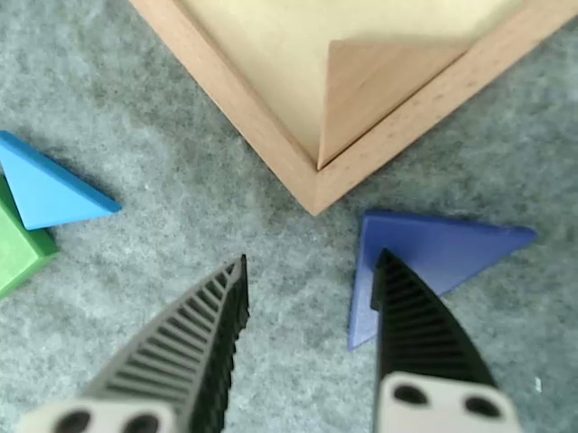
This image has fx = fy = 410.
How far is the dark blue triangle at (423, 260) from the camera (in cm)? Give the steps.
Real size ≈ 3.0 cm
Edges: (394, 211), (443, 293)
Size in pixels = √((443 - 394)² + (293 - 211)²) = 96 px
Distance from the camera = focal length · real size / size in pixels = 410 · 3.0 / 96 = 12.8 cm
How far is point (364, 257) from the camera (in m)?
0.126
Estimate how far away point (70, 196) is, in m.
0.127
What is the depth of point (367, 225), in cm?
12.3
